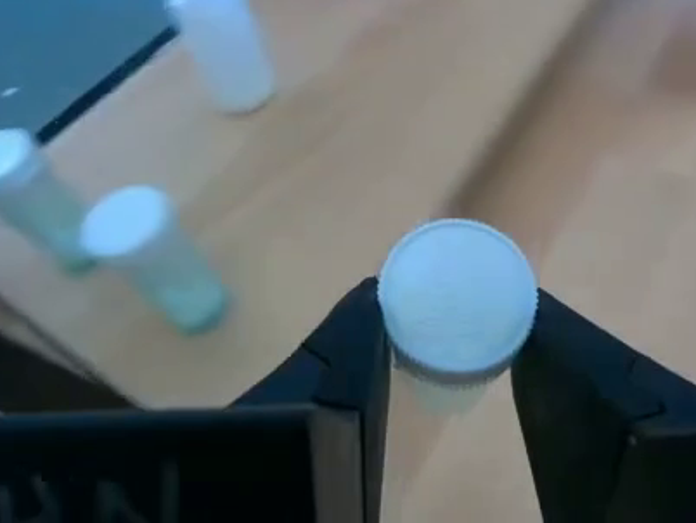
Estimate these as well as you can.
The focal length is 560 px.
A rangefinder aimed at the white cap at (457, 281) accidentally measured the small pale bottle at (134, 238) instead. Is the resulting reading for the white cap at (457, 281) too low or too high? Too high.
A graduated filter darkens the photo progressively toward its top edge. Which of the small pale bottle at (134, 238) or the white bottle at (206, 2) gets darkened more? The white bottle.
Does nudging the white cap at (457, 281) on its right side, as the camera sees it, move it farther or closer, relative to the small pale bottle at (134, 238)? Closer.
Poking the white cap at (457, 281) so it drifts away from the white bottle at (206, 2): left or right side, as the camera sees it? Left.
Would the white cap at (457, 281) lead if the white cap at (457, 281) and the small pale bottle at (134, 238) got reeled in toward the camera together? Yes.
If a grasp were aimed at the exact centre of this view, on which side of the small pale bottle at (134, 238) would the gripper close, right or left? Right.
